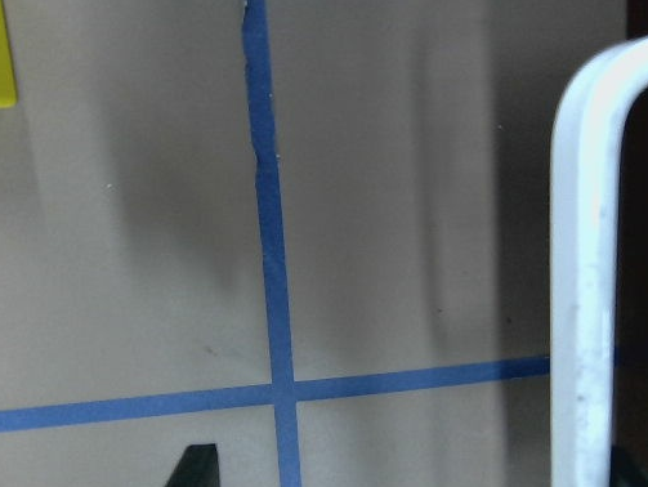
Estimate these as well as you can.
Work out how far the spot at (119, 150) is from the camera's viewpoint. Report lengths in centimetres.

The depth is 24.1 cm.

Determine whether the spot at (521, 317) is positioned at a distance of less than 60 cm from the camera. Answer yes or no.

yes

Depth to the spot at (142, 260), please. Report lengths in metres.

Around 0.250 m.

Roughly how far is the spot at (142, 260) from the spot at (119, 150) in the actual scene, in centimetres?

About 4.6 cm apart.

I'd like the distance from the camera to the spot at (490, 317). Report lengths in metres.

It's roughly 0.274 m from the lens.

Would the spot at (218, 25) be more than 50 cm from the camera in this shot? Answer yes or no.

no

